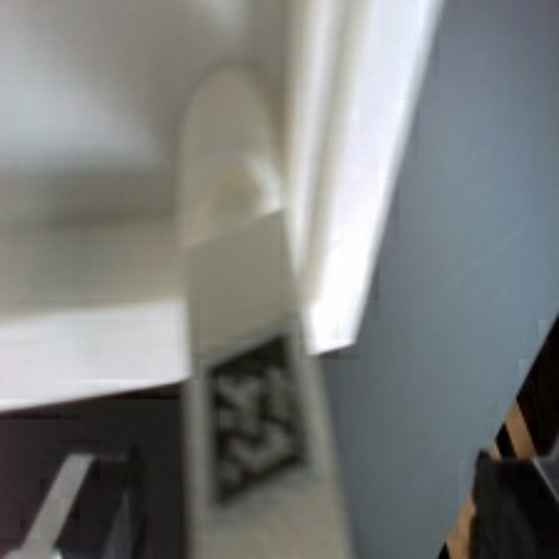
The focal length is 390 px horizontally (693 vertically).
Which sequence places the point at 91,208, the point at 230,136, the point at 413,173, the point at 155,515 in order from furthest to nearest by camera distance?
the point at 155,515 → the point at 413,173 → the point at 91,208 → the point at 230,136

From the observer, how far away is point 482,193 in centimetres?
19.0

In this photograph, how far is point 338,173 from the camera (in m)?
0.132

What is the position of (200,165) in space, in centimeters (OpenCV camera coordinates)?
(-2.7, -2.0, 12.7)

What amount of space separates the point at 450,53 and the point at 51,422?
0.207 m

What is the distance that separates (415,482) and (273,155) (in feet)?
0.728

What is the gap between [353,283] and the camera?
157 millimetres

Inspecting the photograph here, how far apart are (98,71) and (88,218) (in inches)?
1.41

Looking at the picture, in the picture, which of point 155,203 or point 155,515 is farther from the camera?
point 155,515

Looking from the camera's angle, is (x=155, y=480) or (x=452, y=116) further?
(x=155, y=480)

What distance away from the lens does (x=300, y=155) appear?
12.6cm

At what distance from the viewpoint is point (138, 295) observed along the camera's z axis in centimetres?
14.3

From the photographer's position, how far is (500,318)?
23.3cm

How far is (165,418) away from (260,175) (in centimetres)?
11.8

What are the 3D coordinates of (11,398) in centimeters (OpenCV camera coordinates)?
(-10.3, 2.6, 14.9)

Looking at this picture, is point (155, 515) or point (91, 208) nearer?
point (91, 208)

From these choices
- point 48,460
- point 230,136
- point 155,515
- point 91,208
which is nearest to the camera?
point 230,136

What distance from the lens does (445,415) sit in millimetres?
266

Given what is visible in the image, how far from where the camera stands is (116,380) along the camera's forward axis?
0.155 m

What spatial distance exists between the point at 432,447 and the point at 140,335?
0.701ft

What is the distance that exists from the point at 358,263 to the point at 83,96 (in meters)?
0.104

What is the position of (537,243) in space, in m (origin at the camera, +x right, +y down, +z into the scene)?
(0.137, -0.010, 0.213)

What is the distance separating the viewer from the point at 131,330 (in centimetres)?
14.7
